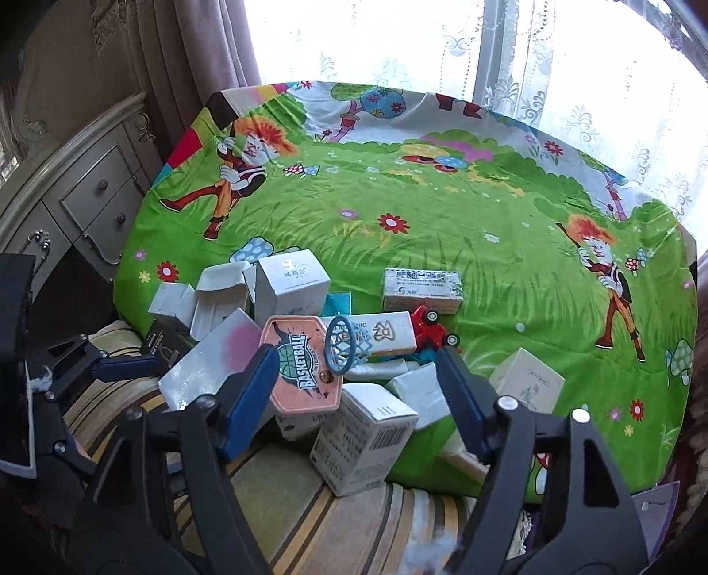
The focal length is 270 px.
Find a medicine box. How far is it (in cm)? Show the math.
Location: (423, 290)
Opposite edges: (383, 289), (462, 293)
Size in pixels = √((462 − 383)² + (293 − 289)²) = 79 px
Actual size ≈ 7.3 cm
Distance from the camera = focal length × actual size / size in pixels = 270 × 7.3 / 79 = 24.9 cm
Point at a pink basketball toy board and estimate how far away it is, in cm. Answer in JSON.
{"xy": [305, 367], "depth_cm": 15.1}
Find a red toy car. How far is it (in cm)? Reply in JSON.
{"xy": [429, 327], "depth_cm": 20.9}
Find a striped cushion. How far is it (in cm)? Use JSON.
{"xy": [283, 496], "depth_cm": 12.3}
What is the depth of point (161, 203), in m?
0.306
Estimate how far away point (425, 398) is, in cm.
16.6
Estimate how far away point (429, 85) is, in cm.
54.4
